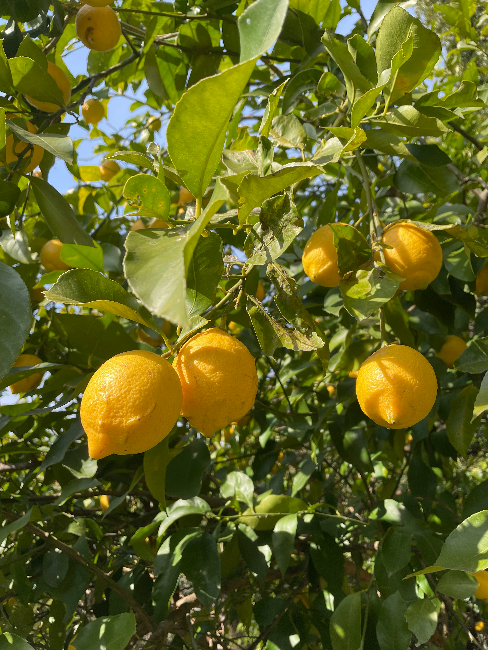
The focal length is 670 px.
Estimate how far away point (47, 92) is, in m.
0.646
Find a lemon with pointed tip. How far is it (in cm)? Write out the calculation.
Position in the image: (131, 404)
Edge pixels: (90, 455), (164, 359)
Size in the image = sqrt((164 - 90)^2 + (455 - 359)^2) = 121 px
Actual size: about 8.2 cm
Depth = focal length * actual size / size in the image = 670 * 8.2 / 121 = 45.4 cm
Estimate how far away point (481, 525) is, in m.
0.520
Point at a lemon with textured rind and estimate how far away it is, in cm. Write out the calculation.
Position in the image: (216, 379)
Edge pixels: (215, 327), (216, 430)
Size in the image = sqrt((216 - 215)^2 + (430 - 327)^2) = 103 px
Actual size: about 7.5 cm
Depth = focal length * actual size / size in the image = 670 * 7.5 / 103 = 48.8 cm
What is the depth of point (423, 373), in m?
0.530
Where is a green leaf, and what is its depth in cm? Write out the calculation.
Position in the image: (209, 125)
Edge pixels: (183, 179), (229, 67)
Size in the image = sqrt((229 - 183)^2 + (179 - 67)^2) = 121 px
Actual size: about 7.1 cm
Depth = focal length * actual size / size in the image = 670 * 7.1 / 121 = 39.3 cm
